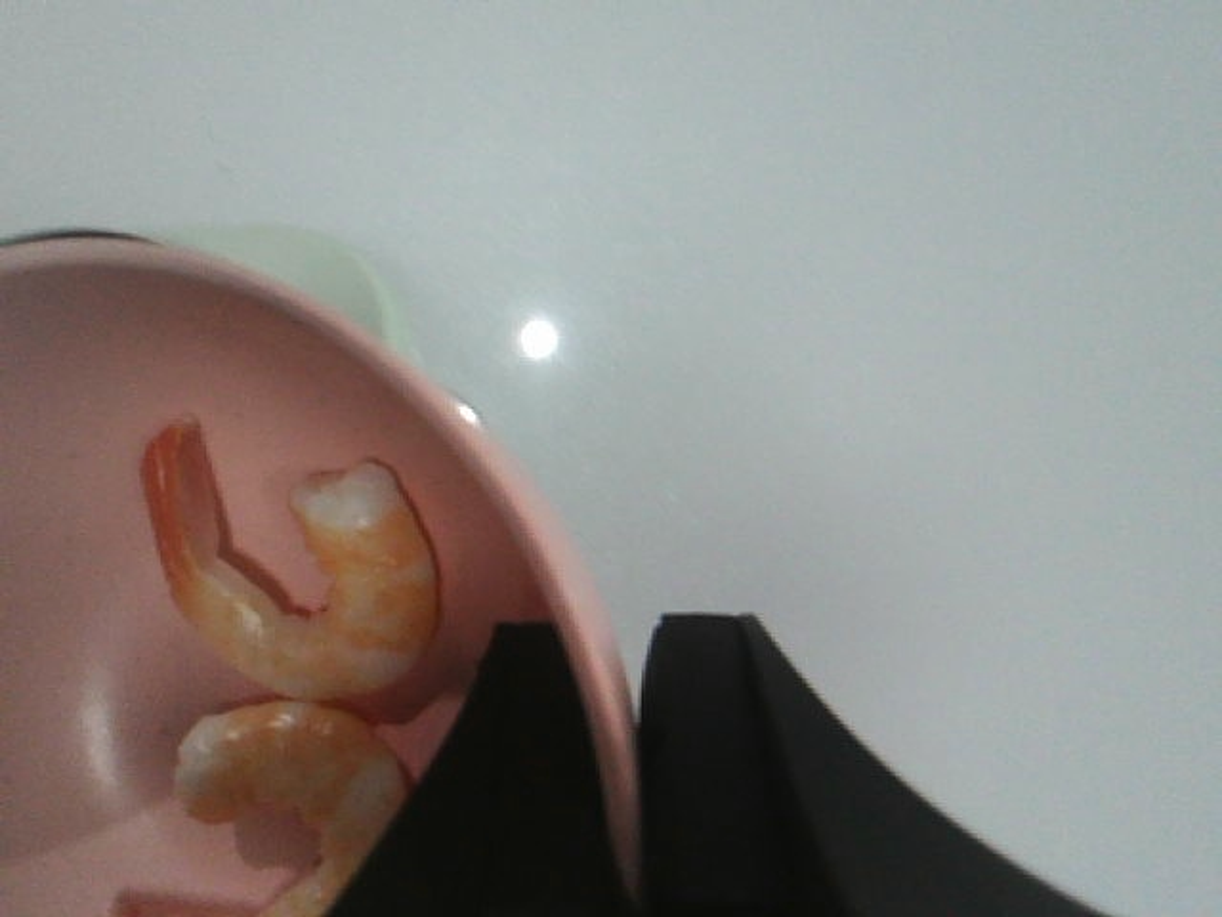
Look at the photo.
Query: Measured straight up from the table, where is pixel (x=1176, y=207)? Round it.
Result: Its height is 0.00m.
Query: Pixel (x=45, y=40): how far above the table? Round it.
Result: It's 0.05m up.
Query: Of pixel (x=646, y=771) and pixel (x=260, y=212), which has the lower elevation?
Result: It's pixel (x=260, y=212).
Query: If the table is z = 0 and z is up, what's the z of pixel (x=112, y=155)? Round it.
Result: Its height is 0.05m.
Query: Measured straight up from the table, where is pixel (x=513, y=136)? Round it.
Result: It's 0.00m up.
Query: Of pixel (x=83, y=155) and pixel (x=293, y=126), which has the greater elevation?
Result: Pixel (x=83, y=155) is higher.
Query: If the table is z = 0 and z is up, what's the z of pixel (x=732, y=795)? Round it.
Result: Its height is 0.20m.
